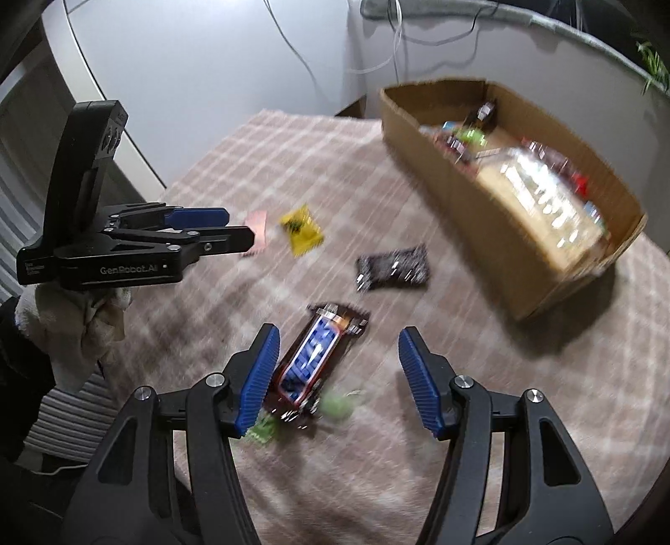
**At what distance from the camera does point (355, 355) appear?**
It's roughly 6.0 inches from the lens.

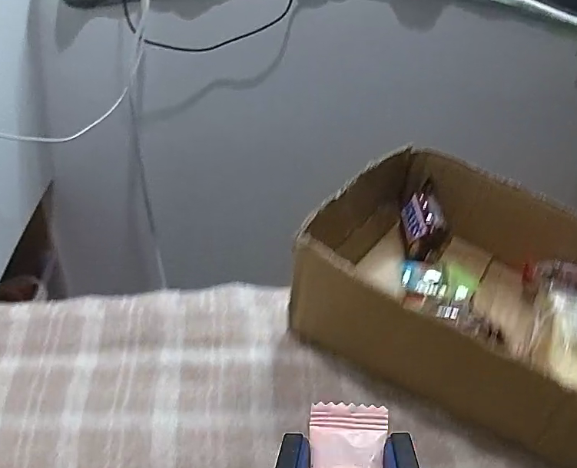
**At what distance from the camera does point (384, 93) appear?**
It's roughly 25.3 inches from the lens.

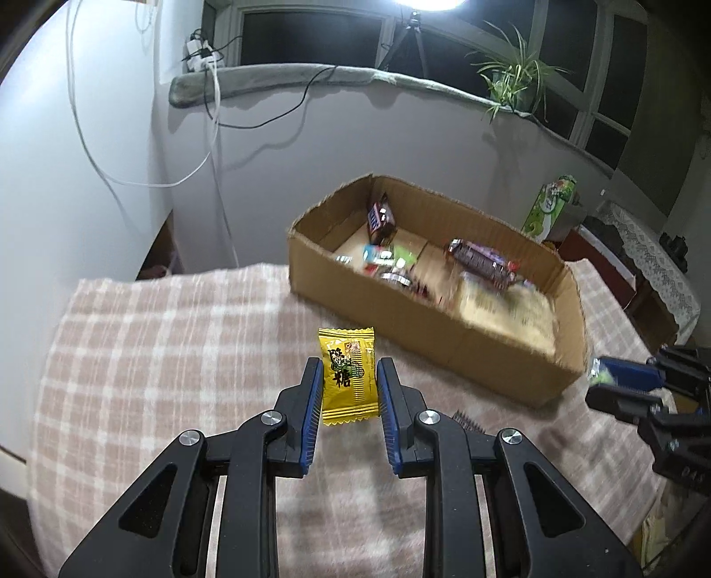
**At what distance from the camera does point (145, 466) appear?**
It's roughly 4.6 inches from the lens.

